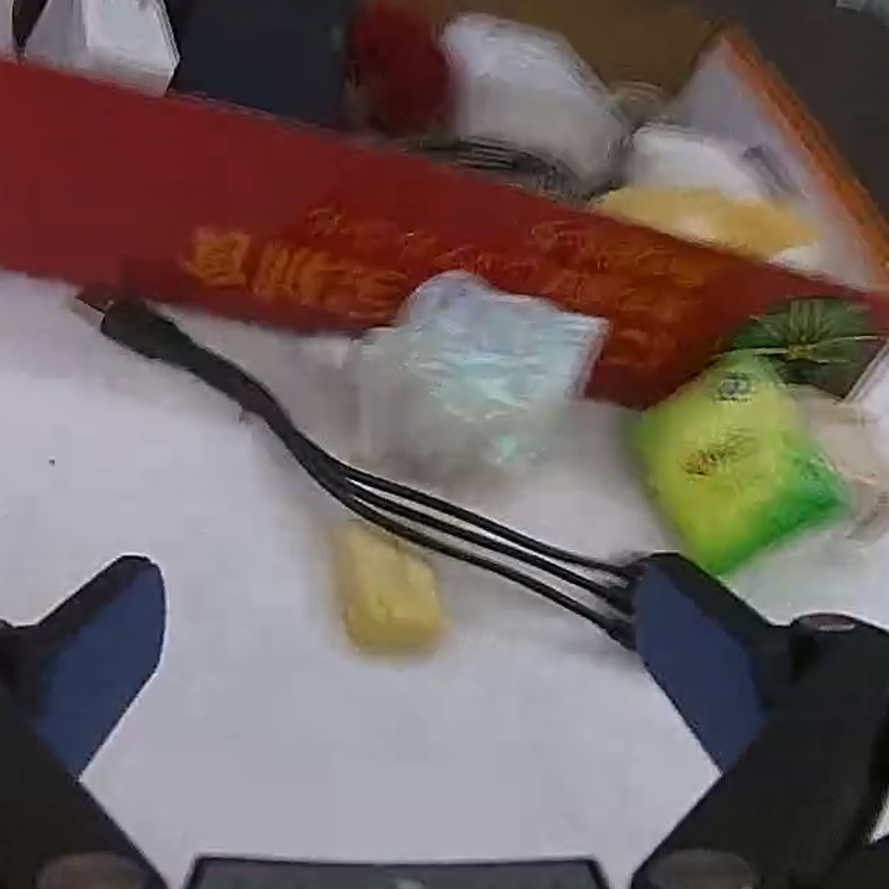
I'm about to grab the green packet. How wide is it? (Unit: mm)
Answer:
51 millimetres
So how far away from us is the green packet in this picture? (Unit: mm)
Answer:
289 millimetres
